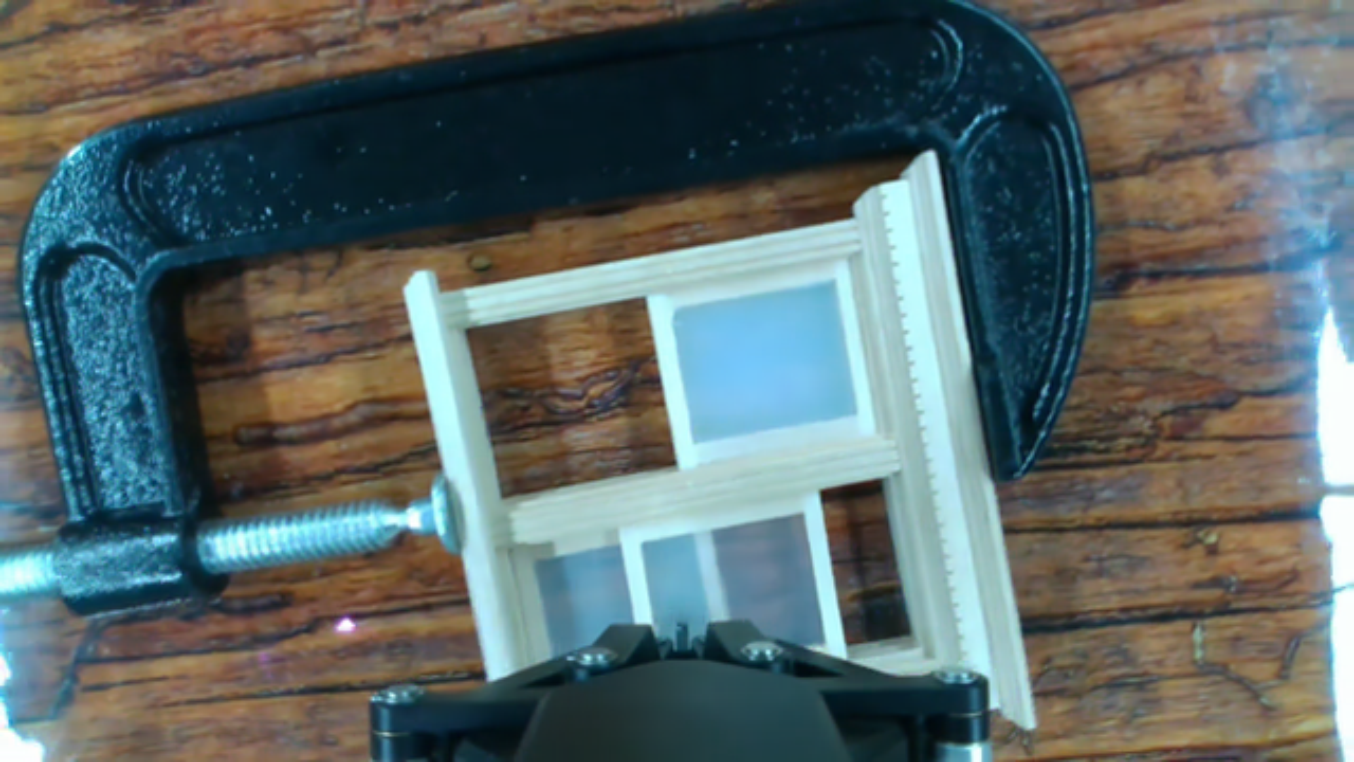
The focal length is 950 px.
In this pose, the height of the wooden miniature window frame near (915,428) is 0.9 inches.
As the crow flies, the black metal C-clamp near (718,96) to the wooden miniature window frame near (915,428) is 4.2 inches.
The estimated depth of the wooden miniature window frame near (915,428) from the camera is 10.6 inches.
